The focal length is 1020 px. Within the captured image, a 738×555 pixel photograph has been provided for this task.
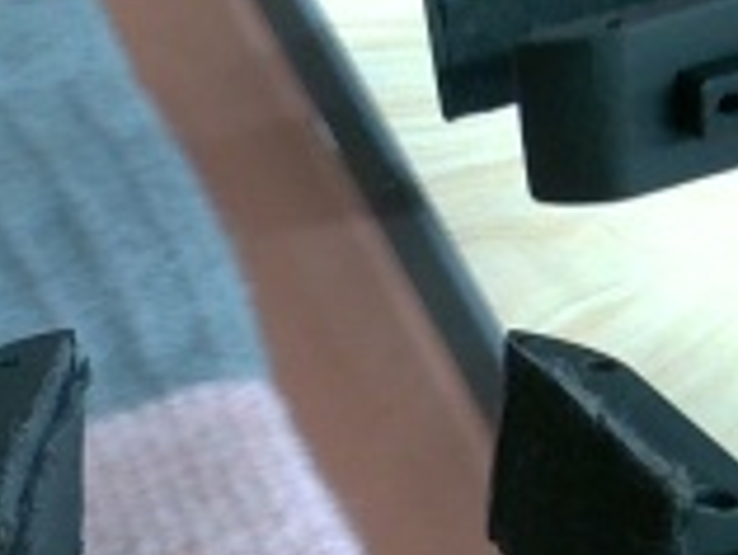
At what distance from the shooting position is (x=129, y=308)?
15.7 centimetres

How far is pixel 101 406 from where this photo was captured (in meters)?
0.147

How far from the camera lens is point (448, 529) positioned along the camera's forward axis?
216 mm

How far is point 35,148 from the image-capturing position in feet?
0.568

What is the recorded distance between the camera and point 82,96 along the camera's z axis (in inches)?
7.32

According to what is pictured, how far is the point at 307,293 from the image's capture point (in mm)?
231

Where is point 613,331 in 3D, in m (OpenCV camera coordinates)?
(0.087, 0.020, 0.390)

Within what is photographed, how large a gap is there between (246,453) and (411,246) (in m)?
0.073

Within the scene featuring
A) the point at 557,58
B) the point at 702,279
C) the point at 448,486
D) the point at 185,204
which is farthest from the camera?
the point at 702,279

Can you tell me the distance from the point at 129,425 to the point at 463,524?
0.296ft

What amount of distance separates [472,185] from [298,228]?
160 mm

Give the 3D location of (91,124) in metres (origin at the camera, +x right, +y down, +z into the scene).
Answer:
(-0.050, -0.027, 0.180)

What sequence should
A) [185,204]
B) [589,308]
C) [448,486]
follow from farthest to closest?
[589,308]
[448,486]
[185,204]

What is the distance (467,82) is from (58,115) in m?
0.072

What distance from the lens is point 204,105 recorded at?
9.56 inches

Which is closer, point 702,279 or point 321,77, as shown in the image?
point 321,77

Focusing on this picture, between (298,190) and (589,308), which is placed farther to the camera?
(589,308)

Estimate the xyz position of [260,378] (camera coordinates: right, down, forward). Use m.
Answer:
(-0.018, 0.016, 0.164)

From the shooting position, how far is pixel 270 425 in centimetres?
15.7

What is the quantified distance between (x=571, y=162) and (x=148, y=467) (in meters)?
0.073

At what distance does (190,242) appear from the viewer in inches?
6.67

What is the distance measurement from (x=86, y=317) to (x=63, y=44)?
0.068 meters
